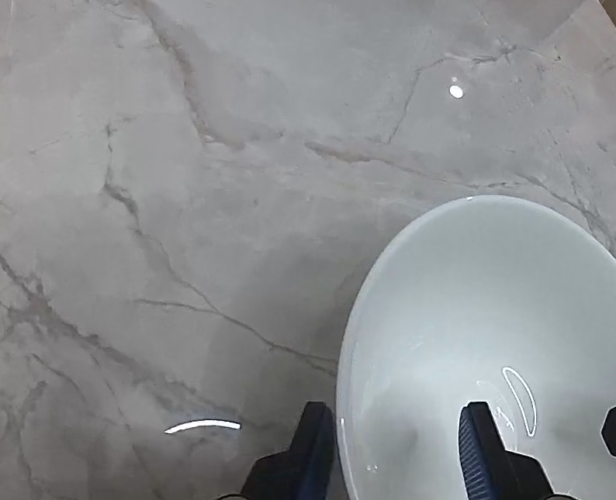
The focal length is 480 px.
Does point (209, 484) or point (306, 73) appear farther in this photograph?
point (306, 73)

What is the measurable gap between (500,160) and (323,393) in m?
0.14

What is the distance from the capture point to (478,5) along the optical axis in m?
0.27

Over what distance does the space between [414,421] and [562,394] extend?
0.179 feet

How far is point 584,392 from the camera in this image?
0.447 feet

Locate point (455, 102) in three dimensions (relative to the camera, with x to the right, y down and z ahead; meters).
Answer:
(0.068, -0.072, 0.216)

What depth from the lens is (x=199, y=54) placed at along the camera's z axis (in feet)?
0.58

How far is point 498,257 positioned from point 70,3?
0.657 ft

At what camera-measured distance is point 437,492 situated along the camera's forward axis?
0.13 meters

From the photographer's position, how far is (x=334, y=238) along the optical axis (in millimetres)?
161

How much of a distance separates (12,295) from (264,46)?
0.447 ft

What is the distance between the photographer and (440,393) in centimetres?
14.2

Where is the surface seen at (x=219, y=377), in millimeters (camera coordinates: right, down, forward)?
(-26, 35, 130)

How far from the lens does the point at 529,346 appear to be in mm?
145

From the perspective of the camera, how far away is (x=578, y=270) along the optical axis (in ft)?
0.45

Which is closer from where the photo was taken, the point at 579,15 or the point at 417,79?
the point at 417,79

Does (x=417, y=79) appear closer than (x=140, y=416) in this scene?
No
